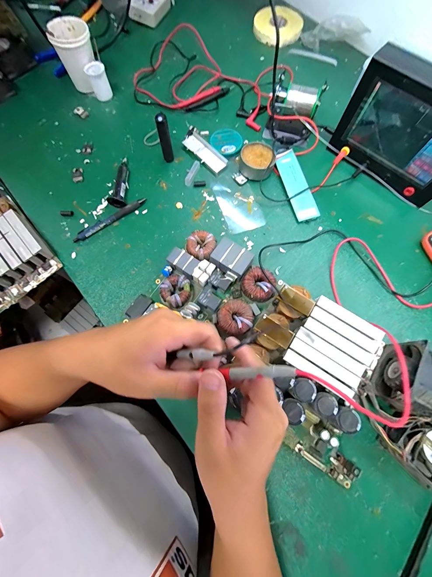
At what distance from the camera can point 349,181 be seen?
0.452 m

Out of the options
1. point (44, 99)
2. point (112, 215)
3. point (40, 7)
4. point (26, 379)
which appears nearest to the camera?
point (26, 379)

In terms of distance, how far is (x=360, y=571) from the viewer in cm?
28.7

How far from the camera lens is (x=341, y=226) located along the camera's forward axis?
42.5cm

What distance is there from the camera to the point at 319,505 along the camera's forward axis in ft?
1.007

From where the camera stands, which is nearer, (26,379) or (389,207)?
(26,379)

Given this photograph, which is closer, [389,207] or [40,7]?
[389,207]

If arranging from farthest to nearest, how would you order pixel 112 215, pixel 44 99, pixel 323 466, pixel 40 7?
pixel 40 7
pixel 44 99
pixel 112 215
pixel 323 466

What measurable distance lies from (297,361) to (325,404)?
0.198 feet

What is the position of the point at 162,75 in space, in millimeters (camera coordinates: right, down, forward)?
(-121, -475, 545)

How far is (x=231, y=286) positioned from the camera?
1.270 feet

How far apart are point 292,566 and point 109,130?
733 mm

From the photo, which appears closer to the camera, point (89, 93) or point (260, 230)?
point (260, 230)

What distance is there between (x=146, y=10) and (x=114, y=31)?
9.0 centimetres

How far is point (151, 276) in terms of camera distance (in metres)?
0.397

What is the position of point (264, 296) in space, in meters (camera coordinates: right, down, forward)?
(0.072, 0.012, 0.361)

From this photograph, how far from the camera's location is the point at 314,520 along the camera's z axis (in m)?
0.302

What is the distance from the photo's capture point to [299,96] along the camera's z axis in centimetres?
42.8

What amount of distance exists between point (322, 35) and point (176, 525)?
919 millimetres

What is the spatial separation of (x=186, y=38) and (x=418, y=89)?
0.537m

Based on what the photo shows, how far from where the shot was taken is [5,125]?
48.5 cm

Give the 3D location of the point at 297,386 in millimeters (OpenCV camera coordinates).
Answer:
(106, 127, 315)

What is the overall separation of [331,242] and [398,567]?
0.426 meters
